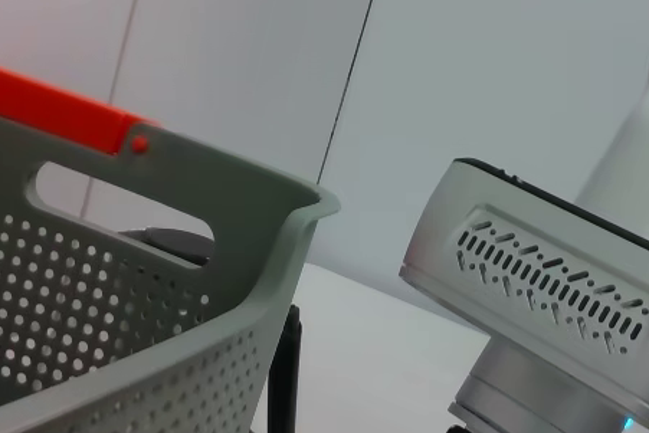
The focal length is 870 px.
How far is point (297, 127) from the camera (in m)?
0.96
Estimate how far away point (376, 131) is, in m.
0.97
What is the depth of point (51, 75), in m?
0.58
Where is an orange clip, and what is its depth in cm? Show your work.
Pixel: (56, 111)
Edge pixels: (44, 131), (59, 87)
Size in pixels = sqrt((59 - 44)**2 + (131 - 87)**2) = 46 px
True size ~ 2.4 cm
Depth = focal length * true size / size in pixels = 870 * 2.4 / 46 = 45.4 cm
